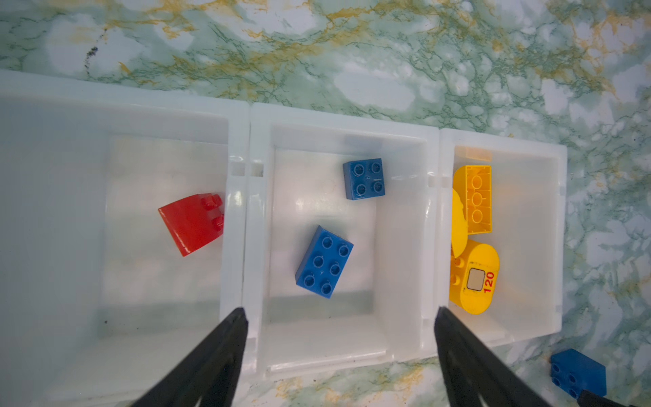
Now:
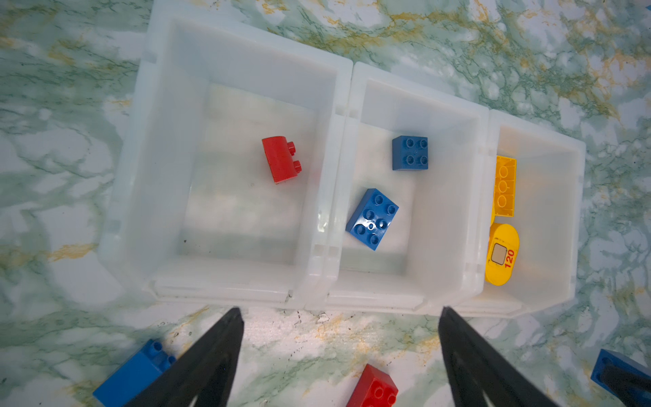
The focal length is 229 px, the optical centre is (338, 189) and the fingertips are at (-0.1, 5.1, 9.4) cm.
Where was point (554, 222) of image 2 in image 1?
[535, 241]
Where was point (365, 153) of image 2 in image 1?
[312, 185]
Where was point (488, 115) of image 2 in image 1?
[438, 136]
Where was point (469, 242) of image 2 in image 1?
[425, 295]
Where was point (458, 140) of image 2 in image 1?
[409, 166]
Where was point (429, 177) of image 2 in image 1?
[387, 203]
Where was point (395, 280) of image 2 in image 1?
[359, 324]
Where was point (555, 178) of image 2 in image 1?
[533, 188]
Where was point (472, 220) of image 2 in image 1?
[426, 269]
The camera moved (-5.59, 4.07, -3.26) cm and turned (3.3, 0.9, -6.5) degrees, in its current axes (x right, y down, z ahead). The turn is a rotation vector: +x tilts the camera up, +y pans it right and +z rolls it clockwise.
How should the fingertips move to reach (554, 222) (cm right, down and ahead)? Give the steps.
Same point in image 1: (535, 241)
Lens distortion: small
Corrected for the turn = (535, 241) rotated by (-3.3, -0.9, 6.5) degrees = (524, 276)
Parallax in y = 276 - 222 = 54 px
Pixels from centre = 276 - 189 = 87 px
Depth = (focal length * move down - pixels from centre * move ahead) / parallax = (229 * 4.07 - 87 * (-3.26)) / 54 = (932.03 - (-283.62)) / 54 = 1215.65 / 54 = 22.5 cm
Right of the camera ~ 21.2 cm
Down from the camera ~ 3.1 cm
From the fingertips = (right, down, depth) - fingertips = (21.2, 3.1, 22.5) - (-0.1, 5.1, 9.4) = (21.3, -2.0, 13.1) cm
Between the fingers? no
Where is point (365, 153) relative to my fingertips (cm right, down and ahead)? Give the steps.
Same point in image 1: (312, 185)
Lens distortion: small
Corrected for the turn = (312, 185) rotated by (-3.3, -0.9, 6.5) degrees = (308, 195)
Parallax in x = 308 - 365 = -57 px
Pixels from centre = 308 - 338 = -30 px
Depth = (focal length * move right - pixels from centre * move ahead) / parallax = (229 * (-5.59) - (-30) * (-3.26)) / (-57) = (-1280.11 - 97.8) / (-57) = -1377.91 / (-57) = 24.2 cm
Right of the camera ~ 2.7 cm
Down from the camera ~ -3.5 cm
From the fingertips = (right, down, depth) - fingertips = (2.7, -3.5, 24.2) - (-0.1, 5.1, 9.4) = (2.8, -8.6, 14.8) cm
Between the fingers? no
